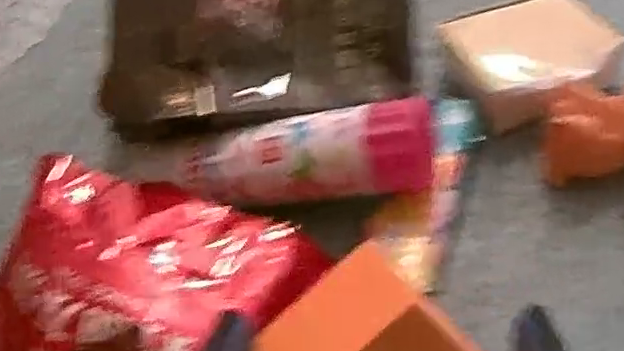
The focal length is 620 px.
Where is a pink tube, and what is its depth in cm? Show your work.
Position in the image: (326, 153)
Edge pixels: (281, 120), (293, 204)
Size in the image = sqrt((293 - 281)^2 + (204 - 120)^2) = 85 px
Real size ≈ 2.2 cm
Depth = focal length * real size / size in the image = 620 * 2.2 / 85 = 16.0 cm
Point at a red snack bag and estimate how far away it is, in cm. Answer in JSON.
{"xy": [116, 293], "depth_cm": 13.0}
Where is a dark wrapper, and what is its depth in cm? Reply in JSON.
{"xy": [266, 28], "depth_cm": 15.7}
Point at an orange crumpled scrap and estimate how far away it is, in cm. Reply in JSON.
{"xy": [616, 128], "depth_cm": 15.4}
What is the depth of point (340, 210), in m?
0.169
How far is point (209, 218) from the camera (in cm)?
15.3
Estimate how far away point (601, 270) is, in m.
0.151
